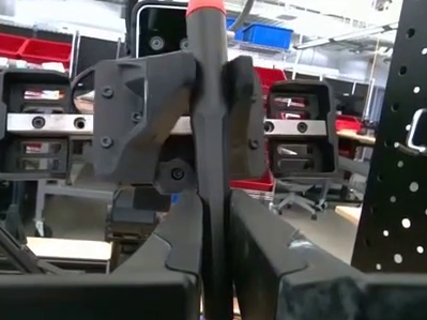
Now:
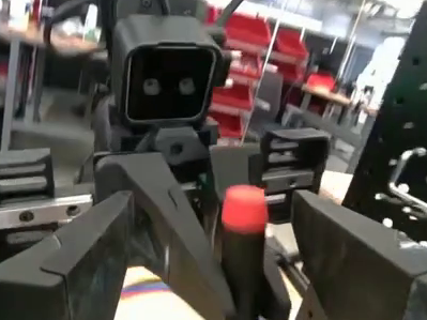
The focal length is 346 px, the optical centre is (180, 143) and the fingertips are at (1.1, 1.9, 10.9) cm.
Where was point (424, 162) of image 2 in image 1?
out of view
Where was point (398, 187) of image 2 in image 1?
[417, 146]
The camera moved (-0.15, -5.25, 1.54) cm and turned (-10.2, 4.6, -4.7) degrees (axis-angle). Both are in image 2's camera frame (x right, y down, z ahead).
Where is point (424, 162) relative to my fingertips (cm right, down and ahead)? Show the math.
Same point in image 1: out of view, so can't triangulate
Estimated depth ≈ 20.5 cm
Right of the camera ≈ 14.7 cm
Down from the camera ≈ 1.1 cm
From the fingertips = (right, down, depth) - fingertips = (14.7, 1.1, 20.5) - (1.1, 1.9, 10.9) = (13.6, -0.8, 9.6) cm
If I closed now, would that point be between the fingertips? no
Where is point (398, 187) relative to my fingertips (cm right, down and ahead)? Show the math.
Same point in image 1: (417, 146)
Lens distortion: small
Corrected for the turn = (417, 146) rotated by (10.2, -4.6, 4.7) degrees = (382, 103)
Disparity in y = 103 - 187 = -84 px
Pixels from centre = 103 - 143 = -40 px
Depth = (focal length · move down - pixels from centre · move ahead) / disparity = (346 · (-5.25) - (-40) · 1.54) / (-84) = (-1816.5 - (-61.6)) / (-84) = -1754.9 / (-84) = 20.9 cm
Right of the camera ≈ 13.3 cm
Down from the camera ≈ 2.7 cm
From the fingertips = (right, down, depth) - fingertips = (13.3, 2.7, 20.9) - (1.1, 1.9, 10.9) = (12.2, 0.8, 10.0) cm
If I closed now, would that point be between the fingertips? no
